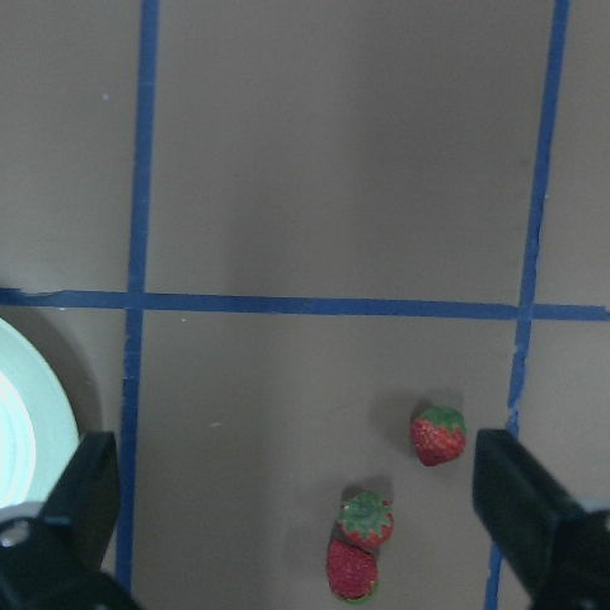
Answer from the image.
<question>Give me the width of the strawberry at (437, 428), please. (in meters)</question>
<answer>Approximately 0.031m.</answer>
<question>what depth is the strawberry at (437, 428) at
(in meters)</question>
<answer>Approximately 0.346m.</answer>
